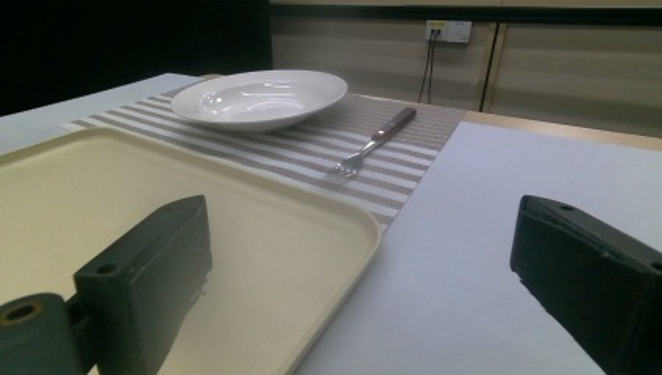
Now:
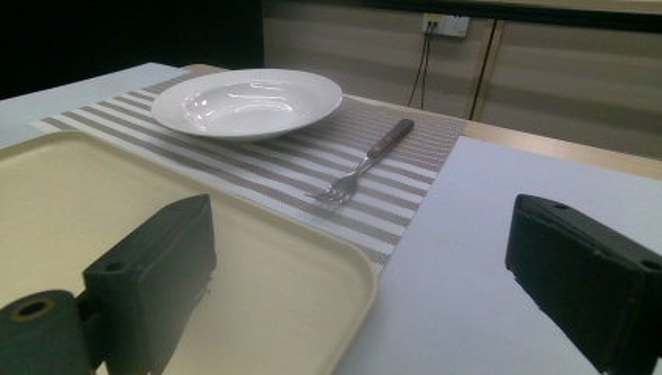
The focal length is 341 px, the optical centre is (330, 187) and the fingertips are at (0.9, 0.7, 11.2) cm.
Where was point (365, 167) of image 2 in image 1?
[369, 148]
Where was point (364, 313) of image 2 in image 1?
[366, 262]
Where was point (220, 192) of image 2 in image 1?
[235, 170]
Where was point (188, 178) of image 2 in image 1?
[206, 161]
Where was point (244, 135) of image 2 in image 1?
[255, 121]
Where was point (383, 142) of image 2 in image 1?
[386, 127]
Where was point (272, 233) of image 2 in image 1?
[284, 202]
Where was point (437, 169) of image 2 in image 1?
[439, 148]
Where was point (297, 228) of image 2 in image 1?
[307, 196]
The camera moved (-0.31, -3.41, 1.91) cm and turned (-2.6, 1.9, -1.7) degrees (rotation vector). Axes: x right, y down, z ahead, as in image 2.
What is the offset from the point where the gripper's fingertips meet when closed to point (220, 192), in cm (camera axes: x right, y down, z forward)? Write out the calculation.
Same point in image 1: (235, 170)
Lens distortion: small
With the camera's turn undone = (235, 170) rotated by (2.6, -1.9, 1.7) degrees = (223, 151)
Parallax in y = 151 - 192 = -41 px
Pixels from centre = 151 - 187 = -36 px
Depth = (focal length · move down - pixels from centre · move ahead) / parallax = (341 · (-3.41) - (-36) · 1.91) / (-41) = (-1162.81 - (-68.76)) / (-41) = -1094.05 / (-41) = 26.7 cm
Right of the camera = (x - centre x) · depth / focal length = (220 - 330) · 26.7 / 341 = -8.6 cm
Down from the camera = (y - centre y) · depth / focal length = (192 - 187) · 26.7 / 341 = 0.4 cm
From the fingertips = (right, down, depth) - fingertips = (-8.6, 0.4, 26.7) - (0.9, 0.7, 11.2) = (-9.5, -0.3, 15.5) cm
Would closing now pinch that exact spot? no
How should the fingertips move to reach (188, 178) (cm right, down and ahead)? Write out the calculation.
Same point in image 1: (206, 161)
Lens distortion: small
With the camera's turn undone = (206, 161) rotated by (2.6, -1.9, 1.7) degrees = (193, 141)
Parallax in y = 141 - 178 = -37 px
Pixels from centre = 141 - 187 = -46 px
Depth = (focal length · move down - pixels from centre · move ahead) / parallax = (341 · (-3.41) - (-46) · 1.91) / (-37) = (-1162.81 - (-87.86)) / (-37) = -1074.95 / (-37) = 29.1 cm
Right of the camera = (x - centre x) · depth / focal length = (188 - 330) · 29.1 / 341 = -12.1 cm
Down from the camera = (y - centre y) · depth / focal length = (178 - 187) · 29.1 / 341 = -0.8 cm
From the fingertips = (right, down, depth) - fingertips = (-12.1, -0.8, 29.1) - (0.9, 0.7, 11.2) = (-13.0, -1.5, 17.9) cm
Would closing now pinch that exact spot? no
